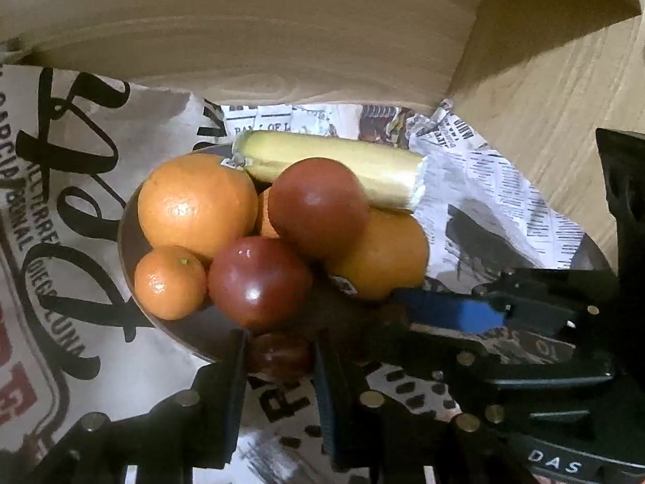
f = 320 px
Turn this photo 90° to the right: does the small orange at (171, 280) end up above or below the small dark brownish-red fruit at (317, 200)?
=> Above
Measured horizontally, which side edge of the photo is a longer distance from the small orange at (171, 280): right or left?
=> Right
